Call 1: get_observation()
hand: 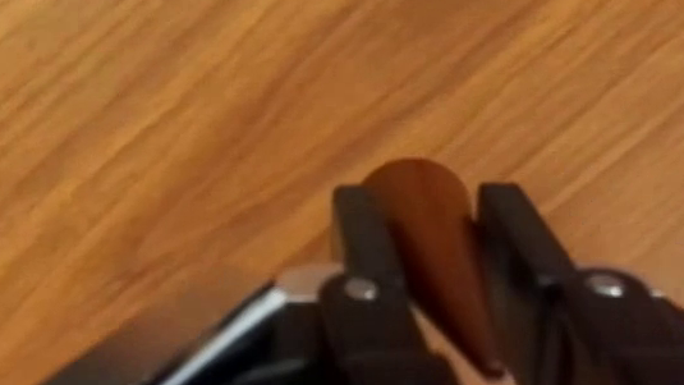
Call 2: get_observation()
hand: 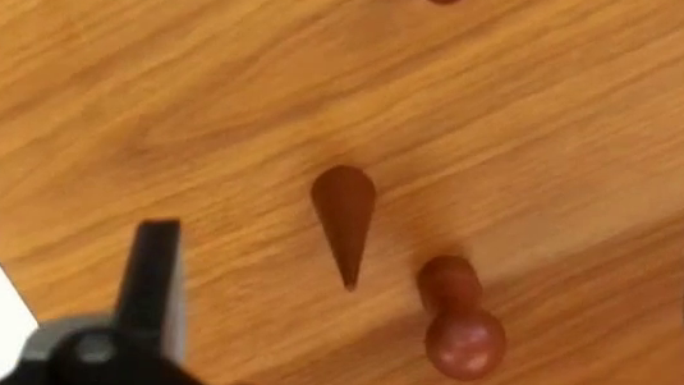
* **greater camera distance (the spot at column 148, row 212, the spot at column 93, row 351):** the spot at column 148, row 212
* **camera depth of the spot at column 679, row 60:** 13 inches
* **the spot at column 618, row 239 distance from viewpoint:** 14 inches
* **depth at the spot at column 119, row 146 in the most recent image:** 14 inches
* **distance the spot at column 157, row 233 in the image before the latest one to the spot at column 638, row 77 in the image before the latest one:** 5 inches
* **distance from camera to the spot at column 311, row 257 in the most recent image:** 15 inches
